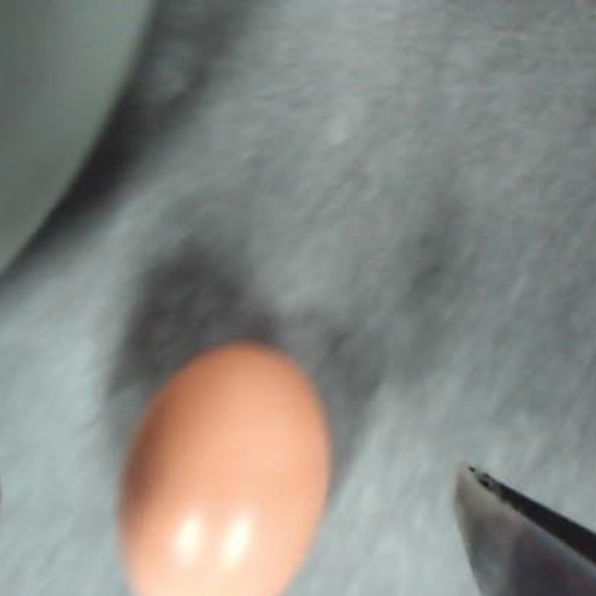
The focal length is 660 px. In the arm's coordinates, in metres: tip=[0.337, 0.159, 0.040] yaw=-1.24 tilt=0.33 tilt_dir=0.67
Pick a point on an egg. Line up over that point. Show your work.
Egg: at (224, 487)
Going straight down, the gripper lands at: (239, 480)
Error right in the image: about -0.002 m
Error up in the image: about 0.001 m
Image right, in the arm's axes = (cos(yaw), sin(yaw)) = (cos(-1.24), sin(-1.24)) = (0.325, -0.946)
Image up, in the arm's axes = (-sin(yaw), cos(yaw)) = (0.946, 0.325)
Move = error right * image right + error up * image up = -0.002 * (0.325, -0.946) + 0.001 * (0.946, 0.325) = (0.000, 0.002) m
New position = tip + move = (0.337, 0.159) + (0.000, 0.002) = (0.337, 0.161) m
Distance to move = sqrt(0.000^2 + 0.002^2) = 0.002 m
Lined up before the move (within 0.02 m)? 0.002 < 0.02, so yes
